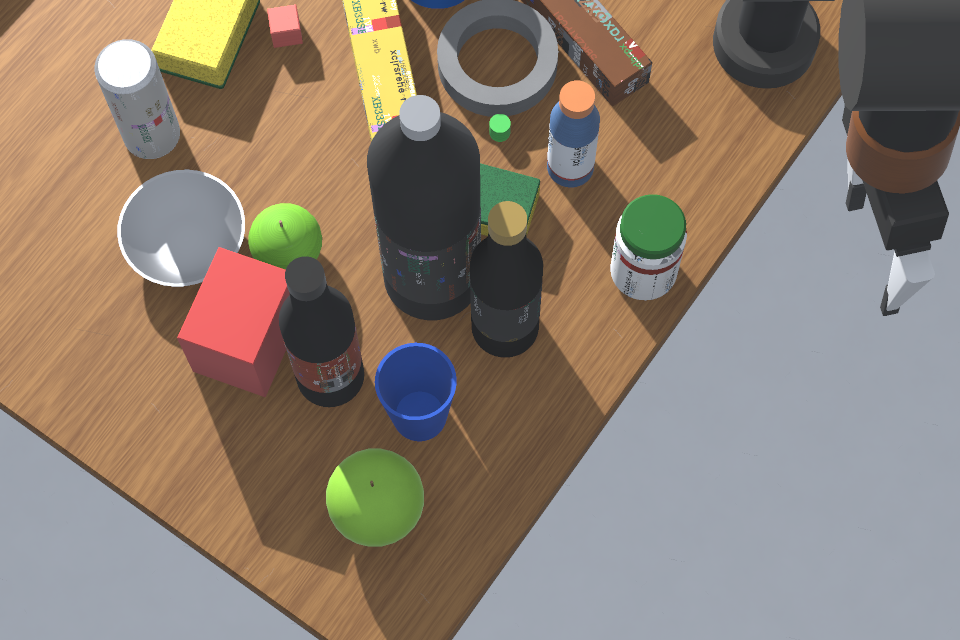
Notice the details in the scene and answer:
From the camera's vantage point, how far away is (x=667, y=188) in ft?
5.301

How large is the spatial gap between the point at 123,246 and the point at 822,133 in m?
1.401

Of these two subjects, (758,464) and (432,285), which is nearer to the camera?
(432,285)

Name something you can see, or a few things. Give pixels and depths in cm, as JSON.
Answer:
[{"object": "bottle", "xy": [506, 284], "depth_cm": 141.5}]

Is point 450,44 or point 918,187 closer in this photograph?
point 918,187

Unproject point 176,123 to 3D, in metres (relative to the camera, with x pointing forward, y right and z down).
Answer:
(1.614, -0.277, -0.179)

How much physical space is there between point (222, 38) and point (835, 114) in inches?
51.52

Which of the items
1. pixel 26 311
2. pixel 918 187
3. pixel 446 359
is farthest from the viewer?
pixel 26 311

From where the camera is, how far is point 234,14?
5.377ft

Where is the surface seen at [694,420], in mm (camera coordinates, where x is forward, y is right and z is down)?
(2509, 305, 143)

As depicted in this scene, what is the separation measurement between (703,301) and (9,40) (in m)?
1.209

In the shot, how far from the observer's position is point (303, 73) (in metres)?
1.660

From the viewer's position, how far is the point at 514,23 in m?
1.661

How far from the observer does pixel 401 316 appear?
1572 mm

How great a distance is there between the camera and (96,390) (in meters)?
1.549

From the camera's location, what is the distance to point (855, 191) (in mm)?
1196

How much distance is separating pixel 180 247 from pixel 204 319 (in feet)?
0.448

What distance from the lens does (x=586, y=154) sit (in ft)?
5.117
